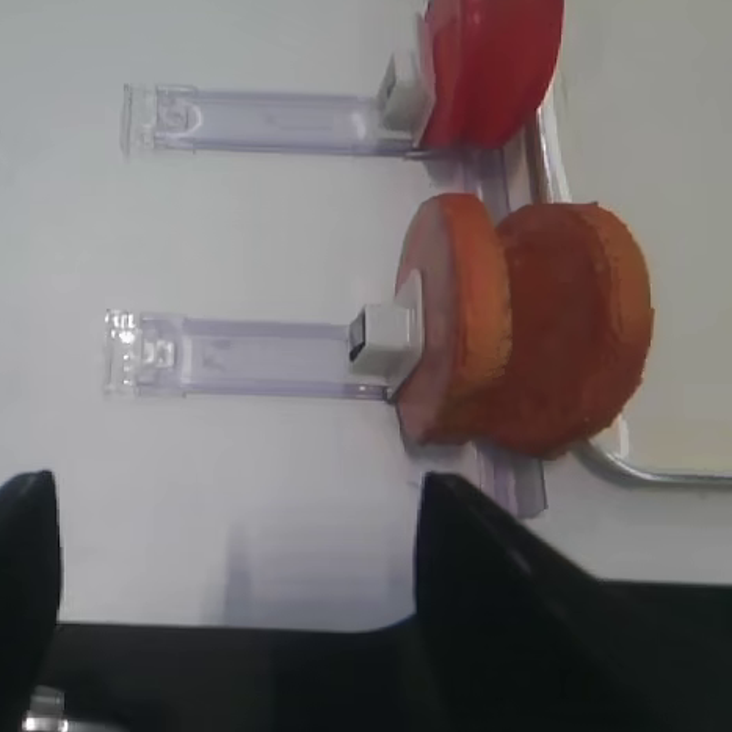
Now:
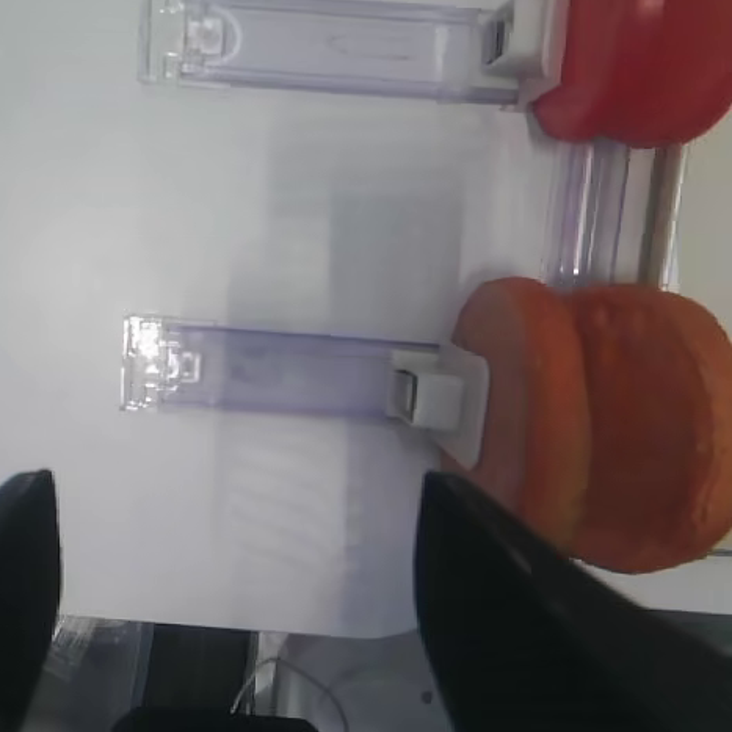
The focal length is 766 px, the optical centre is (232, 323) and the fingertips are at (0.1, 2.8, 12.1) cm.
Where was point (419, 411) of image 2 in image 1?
[368, 335]
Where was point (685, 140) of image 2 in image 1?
[533, 113]
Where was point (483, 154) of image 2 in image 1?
[394, 189]
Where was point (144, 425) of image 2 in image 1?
[128, 413]
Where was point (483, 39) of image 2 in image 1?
[378, 105]
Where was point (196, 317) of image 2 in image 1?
[168, 312]
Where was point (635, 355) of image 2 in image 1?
[541, 248]
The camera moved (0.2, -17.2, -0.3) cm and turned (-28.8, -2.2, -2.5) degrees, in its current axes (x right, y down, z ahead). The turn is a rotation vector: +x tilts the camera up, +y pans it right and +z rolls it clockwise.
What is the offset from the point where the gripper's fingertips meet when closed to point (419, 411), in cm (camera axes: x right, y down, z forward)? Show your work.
In image 1: (368, 335)
Lens distortion: small
Without the rotation = (368, 335) rotated by (28.8, 2.2, 2.5) degrees = (428, -76)
Shift in y = -76 - 411 = -487 px
Pixels from centre = -76 - 323 = -399 px
Depth = (focal length * move down - pixels from centre * move ahead) / shift = (766 * (-17.2) - (-399) * (-0.3)) / (-487) = (-13175.2 - 119.7) / (-487) = -13294.9 / (-487) = 27.3 cm
Right of the camera = (x - centre x) * depth / focal length = (419 - 232) * 27.3 / 766 = 6.7 cm
Down from the camera = (y - centre y) * depth / focal length = (411 - 323) * 27.3 / 766 = 3.1 cm
Offset = (right, down, depth) - fingertips = (6.7, 3.1, 27.3) - (0.1, 2.8, 12.1) = (6.6, 0.3, 15.2) cm
Between the fingers? no
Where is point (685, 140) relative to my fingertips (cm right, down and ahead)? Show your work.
In image 1: (533, 113)
Lens distortion: small
Without the rotation = (533, 113) rotated by (28.8, 2.2, 2.5) degrees = (701, -409)
Shift in y = -409 - 140 = -549 px
Pixels from centre = -409 - 323 = -732 px
Depth = (focal length * move down - pixels from centre * move ahead) / shift = (766 * (-17.2) - (-732) * (-0.3)) / (-549) = (-13175.2 - 219.6) / (-549) = -13394.8 / (-549) = 24.4 cm
Right of the camera = (x - centre x) * depth / focal length = (685 - 232) * 24.4 / 766 = 14.4 cm
Down from the camera = (y - centre y) * depth / focal length = (140 - 323) * 24.4 / 766 = -5.8 cm
Offset = (right, down, depth) - fingertips = (14.4, -5.8, 24.4) - (0.1, 2.8, 12.1) = (14.3, -8.6, 12.3) cm
Between the fingers? no
